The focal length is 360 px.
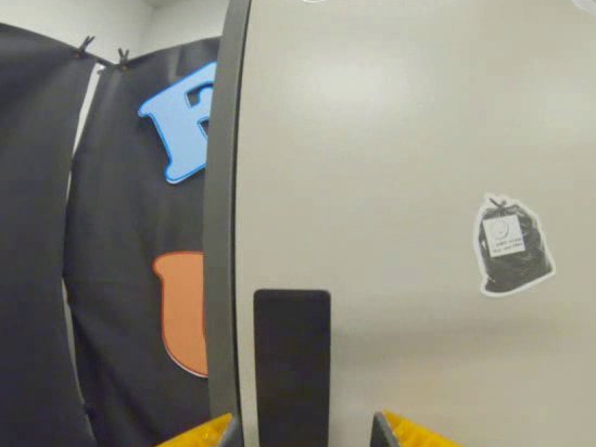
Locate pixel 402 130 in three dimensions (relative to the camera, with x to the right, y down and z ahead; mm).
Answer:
(53, -56, 171)

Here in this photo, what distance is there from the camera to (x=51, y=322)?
666mm

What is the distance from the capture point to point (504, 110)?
161 millimetres

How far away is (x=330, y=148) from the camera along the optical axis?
17.6 cm

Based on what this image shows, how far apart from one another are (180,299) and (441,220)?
2.189 ft

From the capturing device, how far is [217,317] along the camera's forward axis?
16.9 centimetres

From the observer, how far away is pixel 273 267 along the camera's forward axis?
0.558ft

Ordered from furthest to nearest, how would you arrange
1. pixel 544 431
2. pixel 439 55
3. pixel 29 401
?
pixel 29 401, pixel 439 55, pixel 544 431

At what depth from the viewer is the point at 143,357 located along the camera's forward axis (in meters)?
0.696

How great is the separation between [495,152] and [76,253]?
906mm

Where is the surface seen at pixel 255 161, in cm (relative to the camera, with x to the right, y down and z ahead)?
(-2.2, -3.8, 18.4)

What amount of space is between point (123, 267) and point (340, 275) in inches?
28.67

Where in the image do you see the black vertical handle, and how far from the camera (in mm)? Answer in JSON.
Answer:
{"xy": [292, 406], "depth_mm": 127}

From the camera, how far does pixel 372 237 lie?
0.164 meters

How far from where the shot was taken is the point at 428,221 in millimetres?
160

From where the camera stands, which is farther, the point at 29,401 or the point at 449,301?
the point at 29,401

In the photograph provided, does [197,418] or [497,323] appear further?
[197,418]

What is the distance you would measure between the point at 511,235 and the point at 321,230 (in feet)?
0.311
